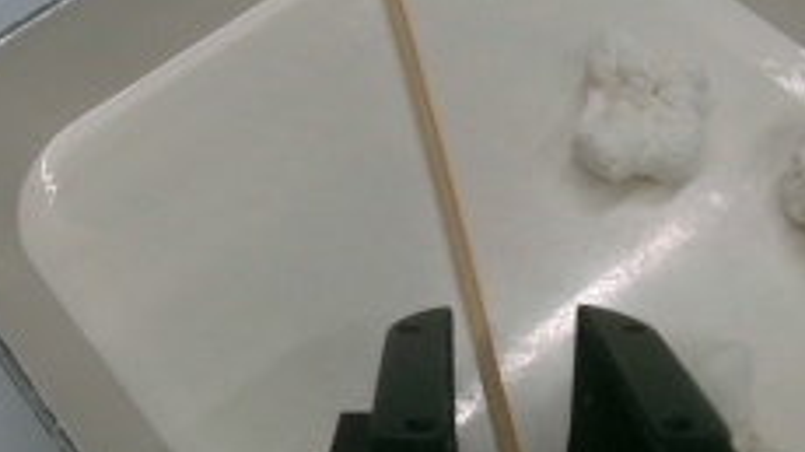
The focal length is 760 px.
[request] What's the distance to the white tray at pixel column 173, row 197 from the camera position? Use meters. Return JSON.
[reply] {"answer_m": 0.133}
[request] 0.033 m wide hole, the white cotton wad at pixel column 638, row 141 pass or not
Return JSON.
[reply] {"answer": true}
